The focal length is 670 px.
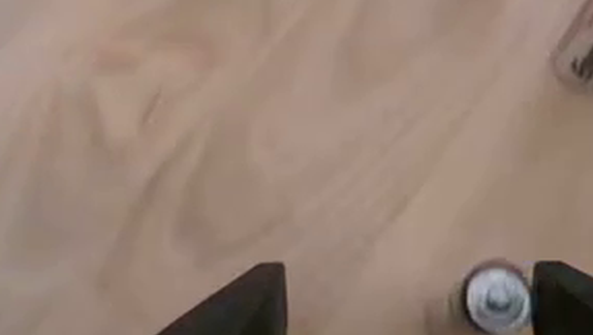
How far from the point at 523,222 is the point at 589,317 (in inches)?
2.09

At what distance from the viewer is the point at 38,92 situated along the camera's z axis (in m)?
0.149

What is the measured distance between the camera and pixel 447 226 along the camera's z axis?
13.5 cm

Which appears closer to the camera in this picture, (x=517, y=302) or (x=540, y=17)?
(x=517, y=302)

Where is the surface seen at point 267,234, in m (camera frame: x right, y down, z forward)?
(-0.006, 0.014, 0.137)

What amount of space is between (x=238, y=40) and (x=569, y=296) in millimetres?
90

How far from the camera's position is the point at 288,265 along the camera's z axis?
0.135 meters

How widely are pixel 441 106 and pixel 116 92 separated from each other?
70 millimetres

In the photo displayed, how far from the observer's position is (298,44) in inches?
5.79

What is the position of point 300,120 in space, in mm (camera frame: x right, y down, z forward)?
(1, -10, 143)

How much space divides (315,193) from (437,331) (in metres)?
0.037

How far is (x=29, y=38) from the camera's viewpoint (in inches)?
6.00

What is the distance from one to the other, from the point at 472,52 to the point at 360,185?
3.8 cm

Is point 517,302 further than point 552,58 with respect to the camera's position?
No

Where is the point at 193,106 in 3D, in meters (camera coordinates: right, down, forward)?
(-0.022, -0.013, 0.146)

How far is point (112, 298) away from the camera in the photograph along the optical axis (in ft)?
0.447

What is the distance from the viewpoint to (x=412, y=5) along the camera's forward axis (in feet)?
0.484

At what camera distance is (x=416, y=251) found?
13.4cm

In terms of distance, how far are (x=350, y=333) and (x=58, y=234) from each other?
63 millimetres

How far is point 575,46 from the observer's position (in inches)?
5.22
